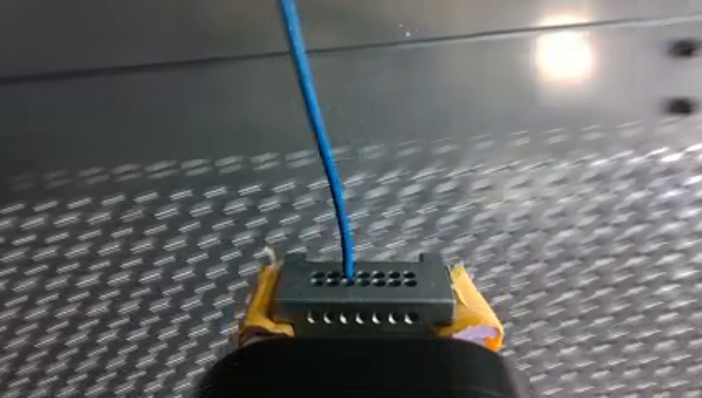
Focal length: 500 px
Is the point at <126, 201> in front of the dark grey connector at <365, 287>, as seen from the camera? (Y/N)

N.

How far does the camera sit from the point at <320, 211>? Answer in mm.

It's roughly 286 mm from the lens.

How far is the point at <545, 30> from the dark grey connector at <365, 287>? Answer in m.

Roughly 0.198 m in a straight line.

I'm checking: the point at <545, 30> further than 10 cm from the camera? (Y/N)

Y.

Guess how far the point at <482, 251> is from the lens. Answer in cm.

29.3 cm, roughly.

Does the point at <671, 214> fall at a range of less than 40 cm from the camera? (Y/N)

Y.

